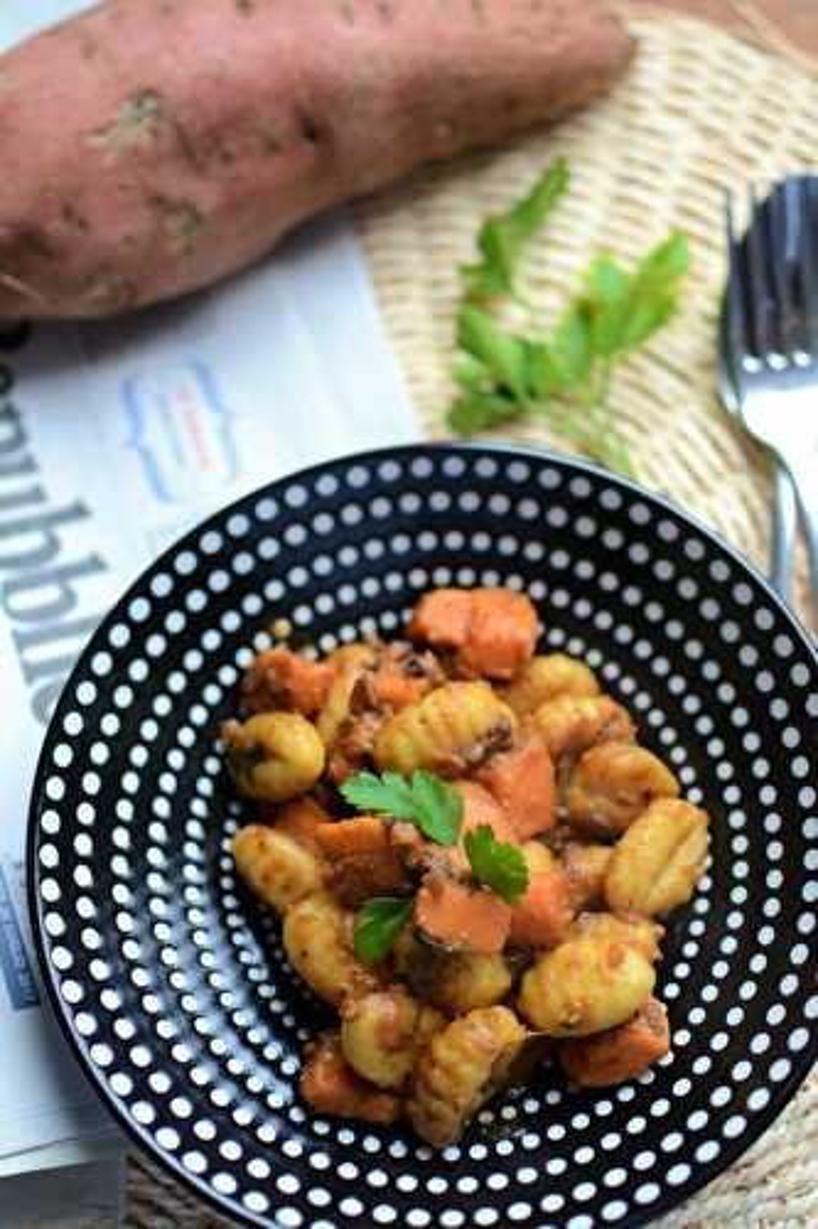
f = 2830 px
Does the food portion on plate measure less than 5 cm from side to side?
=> no
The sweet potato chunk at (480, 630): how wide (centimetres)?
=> 2.2
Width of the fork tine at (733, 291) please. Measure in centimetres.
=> 0.5
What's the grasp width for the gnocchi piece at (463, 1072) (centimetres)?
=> 1.9
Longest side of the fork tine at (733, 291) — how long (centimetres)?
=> 5.0
